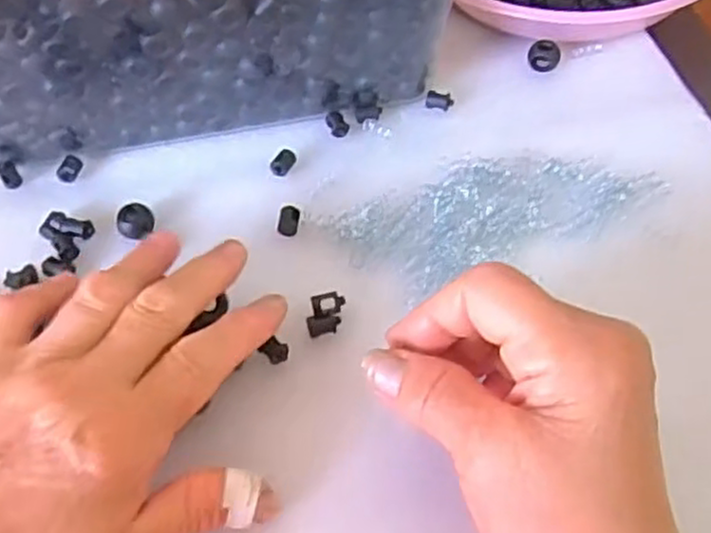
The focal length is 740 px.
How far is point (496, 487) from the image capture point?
211 mm

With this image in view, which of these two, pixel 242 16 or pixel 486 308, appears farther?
pixel 242 16

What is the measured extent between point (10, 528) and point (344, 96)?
10.77 inches

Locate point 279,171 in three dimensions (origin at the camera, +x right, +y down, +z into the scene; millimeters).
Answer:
(-39, -49, 382)

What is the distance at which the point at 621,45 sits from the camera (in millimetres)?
422

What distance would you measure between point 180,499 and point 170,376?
0.137 feet

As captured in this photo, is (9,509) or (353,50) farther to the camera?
(353,50)

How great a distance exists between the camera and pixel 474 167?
368mm

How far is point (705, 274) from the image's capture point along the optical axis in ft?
1.030

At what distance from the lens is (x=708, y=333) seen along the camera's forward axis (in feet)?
0.977

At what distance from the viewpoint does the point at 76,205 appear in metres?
0.384

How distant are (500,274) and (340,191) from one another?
148 millimetres

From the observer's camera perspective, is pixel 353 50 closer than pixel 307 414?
No

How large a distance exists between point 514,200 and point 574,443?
0.565 ft

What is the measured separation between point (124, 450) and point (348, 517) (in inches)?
3.55

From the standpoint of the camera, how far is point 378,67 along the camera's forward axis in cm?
38.0

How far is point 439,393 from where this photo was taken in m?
0.235

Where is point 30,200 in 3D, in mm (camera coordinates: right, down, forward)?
(-172, -35, 391)

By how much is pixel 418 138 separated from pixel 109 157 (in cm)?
16.9

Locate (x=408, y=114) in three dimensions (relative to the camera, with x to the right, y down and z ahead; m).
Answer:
(0.029, -0.084, 0.406)

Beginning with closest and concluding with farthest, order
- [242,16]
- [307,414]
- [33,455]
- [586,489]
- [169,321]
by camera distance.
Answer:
1. [586,489]
2. [33,455]
3. [169,321]
4. [307,414]
5. [242,16]

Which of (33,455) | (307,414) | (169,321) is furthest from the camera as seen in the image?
(307,414)

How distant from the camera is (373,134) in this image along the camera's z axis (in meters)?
0.397
